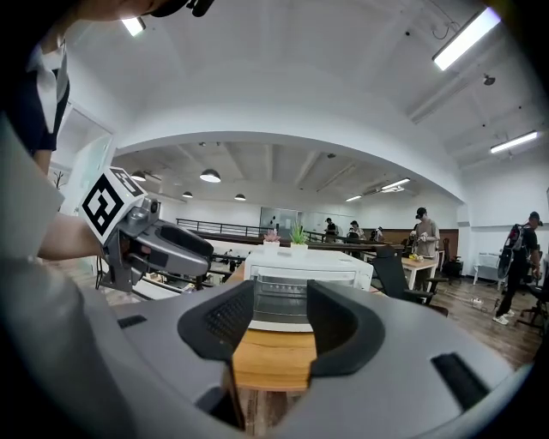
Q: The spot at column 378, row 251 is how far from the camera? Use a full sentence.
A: From the lens, the spot at column 378, row 251 is about 122.2 centimetres away.
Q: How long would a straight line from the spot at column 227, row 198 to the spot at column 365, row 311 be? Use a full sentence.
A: Between the spot at column 227, row 198 and the spot at column 365, row 311, the distance is 575.2 centimetres.
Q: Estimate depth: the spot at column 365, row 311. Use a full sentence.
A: The spot at column 365, row 311 lies at roughly 5.0 centimetres from the camera.
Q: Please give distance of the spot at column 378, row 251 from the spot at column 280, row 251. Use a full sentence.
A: As the crow flies, the spot at column 378, row 251 to the spot at column 280, row 251 is 136.8 centimetres.
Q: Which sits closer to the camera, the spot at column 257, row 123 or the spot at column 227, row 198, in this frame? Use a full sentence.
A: Out of the spot at column 257, row 123 and the spot at column 227, row 198, closest to the camera is the spot at column 257, row 123.
